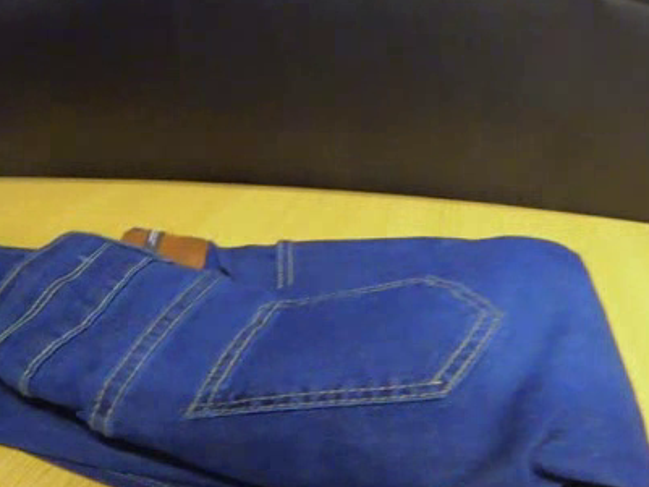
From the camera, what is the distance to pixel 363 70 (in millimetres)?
408

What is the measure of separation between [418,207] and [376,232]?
0.065m

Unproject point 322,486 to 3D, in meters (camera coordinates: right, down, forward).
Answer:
(0.001, 0.100, 0.169)

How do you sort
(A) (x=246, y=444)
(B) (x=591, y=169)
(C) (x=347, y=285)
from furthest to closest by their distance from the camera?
(B) (x=591, y=169)
(C) (x=347, y=285)
(A) (x=246, y=444)

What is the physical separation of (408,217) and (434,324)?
22.8 cm

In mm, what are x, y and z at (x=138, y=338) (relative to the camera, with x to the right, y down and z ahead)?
(-88, 50, 230)

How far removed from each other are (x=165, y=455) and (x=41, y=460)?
6.7 centimetres

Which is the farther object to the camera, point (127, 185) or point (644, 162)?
point (127, 185)

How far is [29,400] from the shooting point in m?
0.214

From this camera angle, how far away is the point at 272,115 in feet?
1.503

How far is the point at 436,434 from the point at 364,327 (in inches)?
3.06

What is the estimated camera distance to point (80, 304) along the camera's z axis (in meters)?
0.244

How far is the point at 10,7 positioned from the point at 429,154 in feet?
1.470

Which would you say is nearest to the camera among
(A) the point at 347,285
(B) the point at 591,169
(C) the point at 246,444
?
(C) the point at 246,444

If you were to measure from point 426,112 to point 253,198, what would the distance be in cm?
18.5

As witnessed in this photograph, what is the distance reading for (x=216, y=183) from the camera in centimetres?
53.0

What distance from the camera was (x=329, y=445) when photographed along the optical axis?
0.177m

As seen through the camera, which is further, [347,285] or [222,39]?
[222,39]

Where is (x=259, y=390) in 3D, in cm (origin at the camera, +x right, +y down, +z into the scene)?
(-2.6, 6.9, 20.4)

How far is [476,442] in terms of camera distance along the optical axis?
16.6 centimetres

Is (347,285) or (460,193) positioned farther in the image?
(460,193)

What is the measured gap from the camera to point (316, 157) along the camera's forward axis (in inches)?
18.90

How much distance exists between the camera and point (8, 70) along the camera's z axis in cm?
46.3
